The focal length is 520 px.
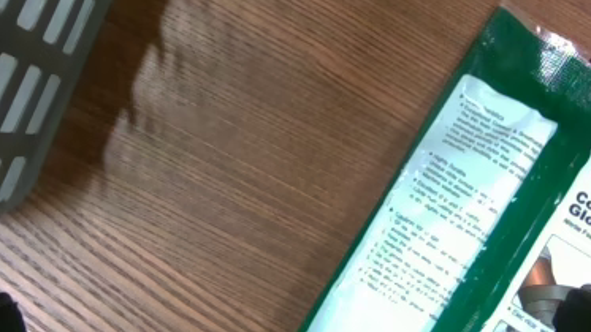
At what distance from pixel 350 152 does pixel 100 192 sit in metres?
0.13

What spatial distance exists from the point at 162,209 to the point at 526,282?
0.589ft

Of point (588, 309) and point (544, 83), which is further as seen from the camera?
point (544, 83)

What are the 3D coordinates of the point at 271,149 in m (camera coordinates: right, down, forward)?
(-0.012, -0.009, 0.261)

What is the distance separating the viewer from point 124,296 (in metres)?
0.26

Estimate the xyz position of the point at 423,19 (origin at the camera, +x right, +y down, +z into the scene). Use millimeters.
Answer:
(66, -76, 263)

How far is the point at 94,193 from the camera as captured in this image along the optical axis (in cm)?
26.1

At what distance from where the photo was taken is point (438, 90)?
26.2cm

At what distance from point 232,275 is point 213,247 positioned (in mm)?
17

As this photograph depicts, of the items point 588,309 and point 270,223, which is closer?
point 588,309

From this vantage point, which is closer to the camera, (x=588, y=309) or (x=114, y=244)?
(x=588, y=309)

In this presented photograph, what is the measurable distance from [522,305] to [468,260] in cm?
3.2

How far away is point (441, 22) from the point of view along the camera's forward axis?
0.864 feet

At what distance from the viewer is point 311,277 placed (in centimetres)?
26.0

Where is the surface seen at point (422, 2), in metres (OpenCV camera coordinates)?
(0.066, -0.085, 0.263)

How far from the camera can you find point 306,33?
0.862ft

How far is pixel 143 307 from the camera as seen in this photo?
260 millimetres

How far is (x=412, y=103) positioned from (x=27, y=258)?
0.21 metres

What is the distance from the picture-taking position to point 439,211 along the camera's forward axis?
0.812ft

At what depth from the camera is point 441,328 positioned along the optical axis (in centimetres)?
24.3

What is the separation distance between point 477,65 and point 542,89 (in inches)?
1.34
